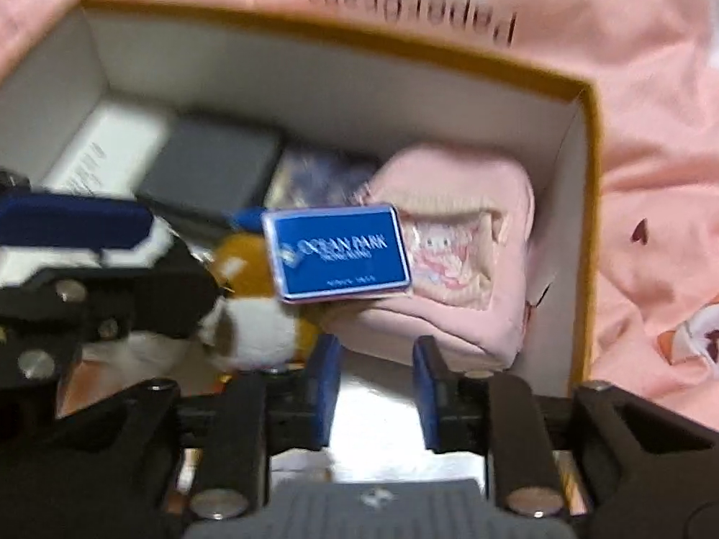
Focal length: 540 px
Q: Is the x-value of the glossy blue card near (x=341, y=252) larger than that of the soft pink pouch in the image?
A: no
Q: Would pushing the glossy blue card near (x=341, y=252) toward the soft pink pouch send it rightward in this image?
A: yes
